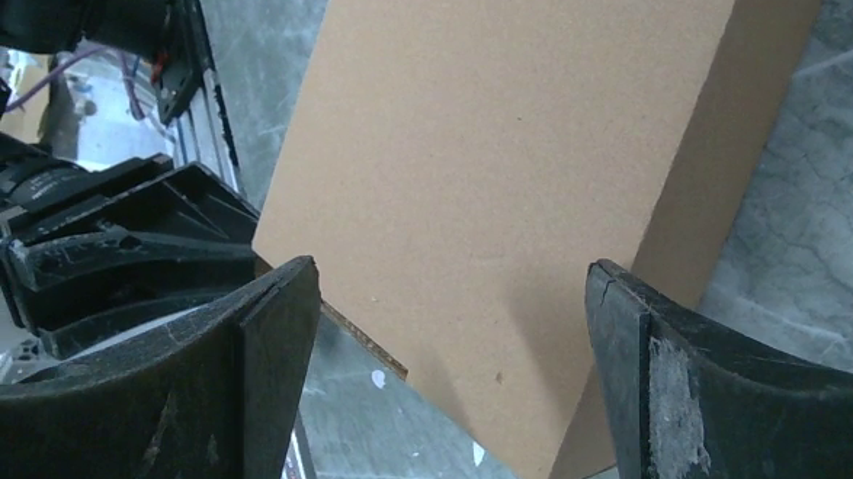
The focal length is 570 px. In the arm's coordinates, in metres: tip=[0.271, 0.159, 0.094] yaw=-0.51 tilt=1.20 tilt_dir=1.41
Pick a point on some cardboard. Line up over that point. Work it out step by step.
Cardboard: at (560, 44)
Going straight down, the gripper lands at: (520, 270)
Offset right in the picture ~ 0.016 m
Offset up in the picture ~ 0.066 m
Picture right, in the arm's axes = (cos(yaw), sin(yaw)) = (cos(-0.51), sin(-0.51)) = (0.873, -0.488)
Picture up, in the arm's axes = (-sin(yaw), cos(yaw)) = (0.488, 0.873)
Move = offset right * picture right + offset up * picture up = 0.016 * (0.873, -0.488) + 0.066 * (0.488, 0.873) = (0.046, 0.050) m
Goal = tip + move = (0.271, 0.159) + (0.046, 0.050) = (0.317, 0.209) m
Distance to move = sqrt(0.046**2 + 0.050**2) = 0.068 m
Lined up already (within 0.02 m)? 0.068 >= 0.02, so no
